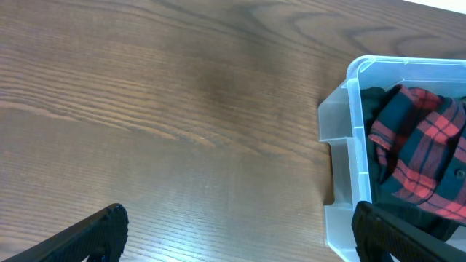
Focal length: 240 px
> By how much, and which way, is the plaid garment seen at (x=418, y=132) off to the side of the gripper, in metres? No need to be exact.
About 0.23m to the right.
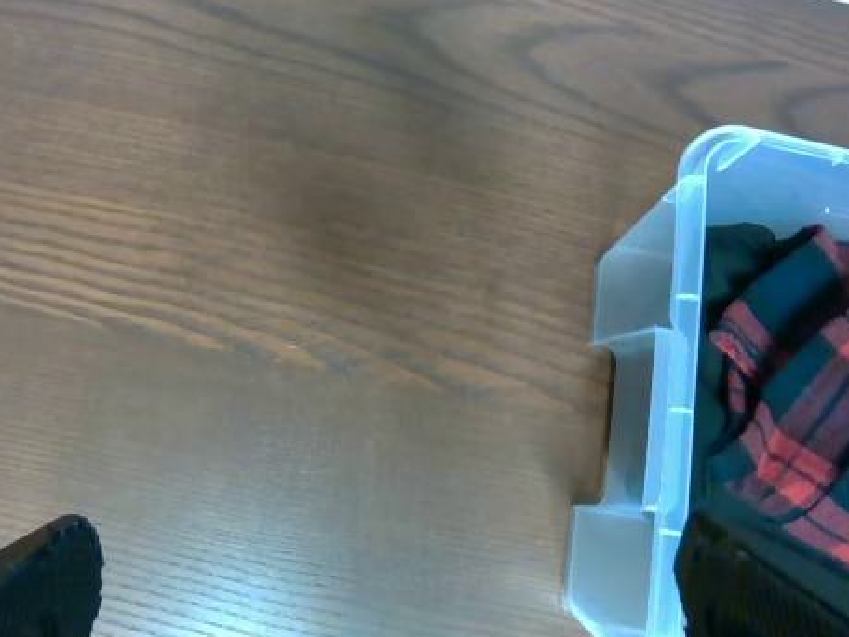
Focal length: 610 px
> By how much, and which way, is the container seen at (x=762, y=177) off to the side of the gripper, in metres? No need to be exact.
About 0.20m to the right.
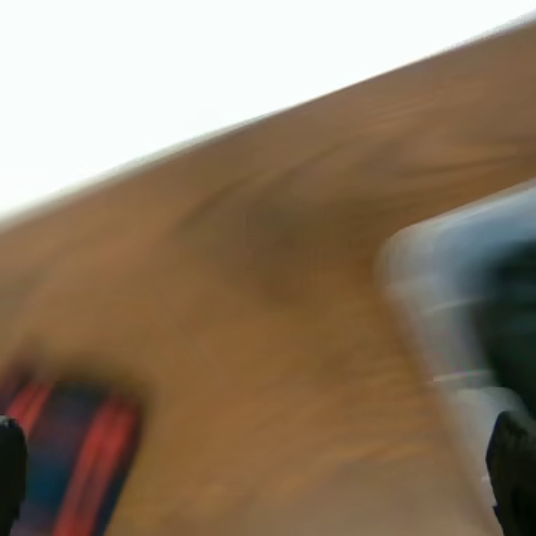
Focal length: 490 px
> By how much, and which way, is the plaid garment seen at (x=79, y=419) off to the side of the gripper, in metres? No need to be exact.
About 0.14m to the left.
